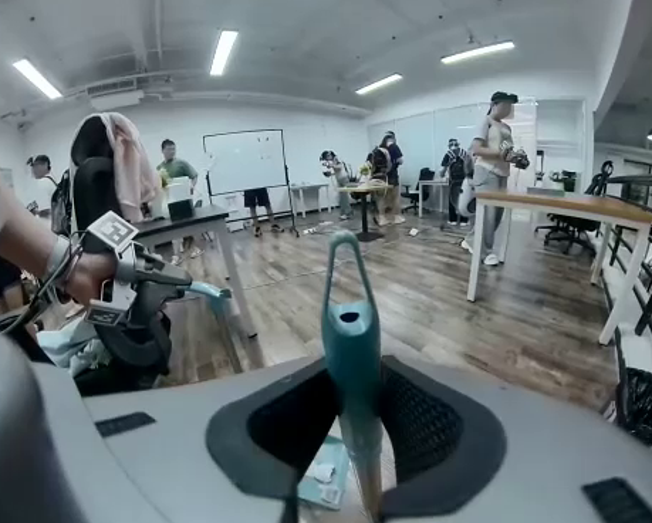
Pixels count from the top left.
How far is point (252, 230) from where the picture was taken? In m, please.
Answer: Looks like 4.40m.
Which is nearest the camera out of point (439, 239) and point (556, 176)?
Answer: point (556, 176)
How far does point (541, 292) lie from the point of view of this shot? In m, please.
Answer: Maybe 1.16m.
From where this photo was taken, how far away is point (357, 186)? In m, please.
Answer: Close to 2.68m.
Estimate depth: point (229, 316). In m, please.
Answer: Around 1.57m.
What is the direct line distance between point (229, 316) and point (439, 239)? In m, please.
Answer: About 2.54m apart.
